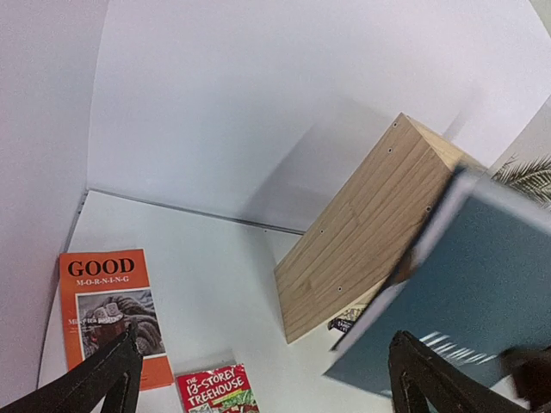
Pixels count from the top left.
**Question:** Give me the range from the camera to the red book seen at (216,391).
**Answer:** 0.446 metres.

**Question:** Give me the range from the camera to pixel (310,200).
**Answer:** 0.807 metres.

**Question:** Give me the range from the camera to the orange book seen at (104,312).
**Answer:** 0.435 metres.

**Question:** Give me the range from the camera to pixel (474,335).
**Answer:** 0.195 metres.

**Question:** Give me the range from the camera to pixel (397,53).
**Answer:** 0.517 metres.

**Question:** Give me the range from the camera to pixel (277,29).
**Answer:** 0.461 metres.

